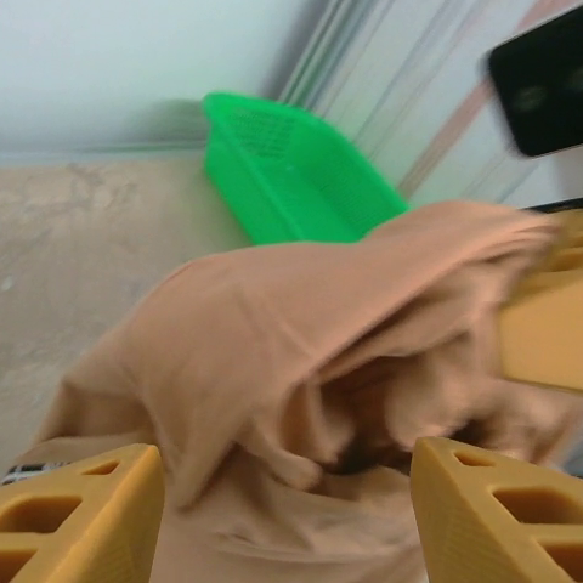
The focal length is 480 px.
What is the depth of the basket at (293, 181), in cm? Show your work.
Physical size ≈ 25.7 cm
Edge pixels: (206, 169), (371, 166)
Apparent size = √((371 − 206)² + (169 − 166)²) = 165 px
Distance = focal length × physical size ÷ apparent size = 480 × 25.7 ÷ 165 = 74.8 cm
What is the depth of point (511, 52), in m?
0.158
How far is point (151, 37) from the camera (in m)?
0.627
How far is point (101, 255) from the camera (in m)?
0.493
